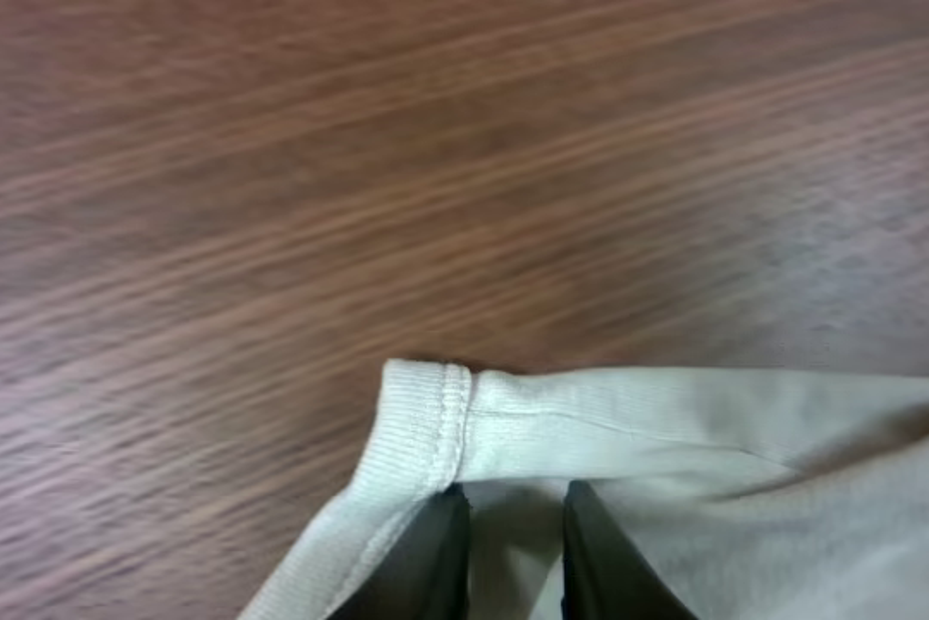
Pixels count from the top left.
Side of the white cloth at pixel (819, 496) with respect to the end effector: left or right?
A) right
B) left
A

What is the forward (approach-axis) distance from the jaw tips to the white cloth at pixel (819, 496)?
0.013 metres

